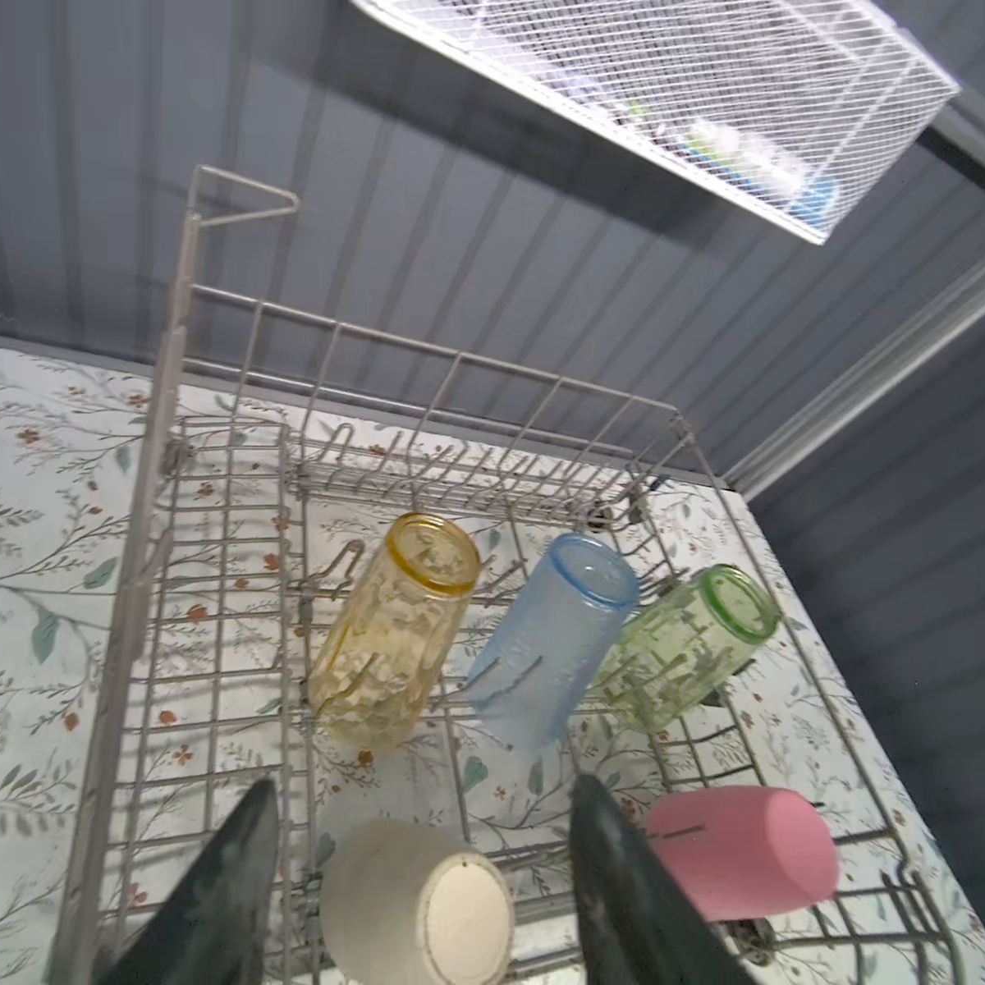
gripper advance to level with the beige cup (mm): 78
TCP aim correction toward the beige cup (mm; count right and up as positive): [-3, -175]
